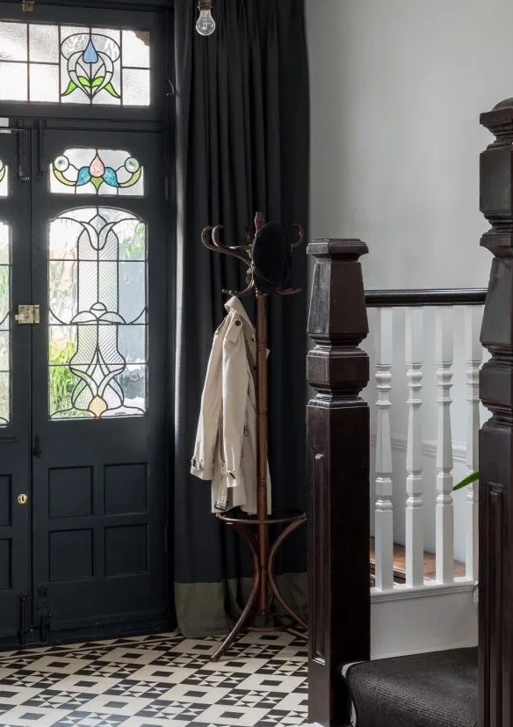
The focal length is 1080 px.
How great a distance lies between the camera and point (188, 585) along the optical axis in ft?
17.4

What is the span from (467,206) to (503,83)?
0.48 meters

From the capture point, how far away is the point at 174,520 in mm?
5410

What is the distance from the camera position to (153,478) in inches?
214

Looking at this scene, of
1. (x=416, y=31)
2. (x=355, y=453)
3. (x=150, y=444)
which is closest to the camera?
(x=355, y=453)

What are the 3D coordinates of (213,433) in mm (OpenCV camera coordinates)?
(-198, 319, 4914)

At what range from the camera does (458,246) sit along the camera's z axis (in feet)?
14.2

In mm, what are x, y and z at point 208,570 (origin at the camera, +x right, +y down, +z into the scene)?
(-236, 1023, 5331)

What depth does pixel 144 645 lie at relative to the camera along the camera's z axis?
5171 millimetres

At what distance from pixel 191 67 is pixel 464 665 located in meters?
3.32

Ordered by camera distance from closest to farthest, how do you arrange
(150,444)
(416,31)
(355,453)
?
(355,453) < (416,31) < (150,444)

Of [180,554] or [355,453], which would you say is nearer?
[355,453]

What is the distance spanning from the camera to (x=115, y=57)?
535 cm

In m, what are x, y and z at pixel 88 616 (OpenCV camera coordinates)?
(-0.83, 1.25, 5.34)

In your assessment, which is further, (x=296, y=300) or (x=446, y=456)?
(x=296, y=300)

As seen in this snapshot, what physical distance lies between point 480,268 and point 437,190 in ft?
1.56

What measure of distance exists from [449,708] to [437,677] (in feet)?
0.74

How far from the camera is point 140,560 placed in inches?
214

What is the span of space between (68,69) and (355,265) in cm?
273

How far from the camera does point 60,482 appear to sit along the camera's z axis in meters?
5.27

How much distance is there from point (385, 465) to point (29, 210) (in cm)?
261

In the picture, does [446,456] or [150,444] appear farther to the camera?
[150,444]

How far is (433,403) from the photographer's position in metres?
4.49
